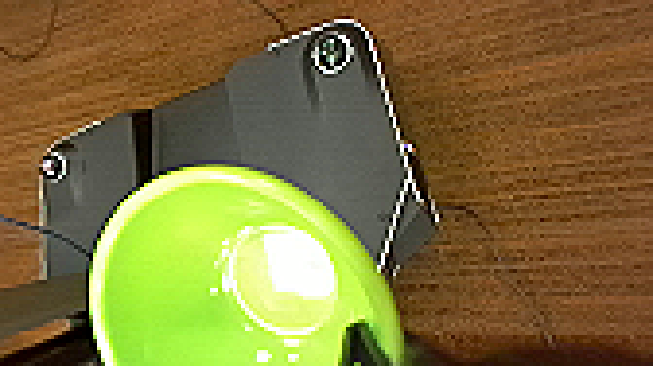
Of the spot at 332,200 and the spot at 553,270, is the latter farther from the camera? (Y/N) Y
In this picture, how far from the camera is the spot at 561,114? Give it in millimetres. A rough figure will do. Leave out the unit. 639
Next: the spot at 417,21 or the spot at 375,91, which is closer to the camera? spot at 375,91
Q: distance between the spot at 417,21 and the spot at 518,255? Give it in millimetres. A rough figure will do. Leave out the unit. 491
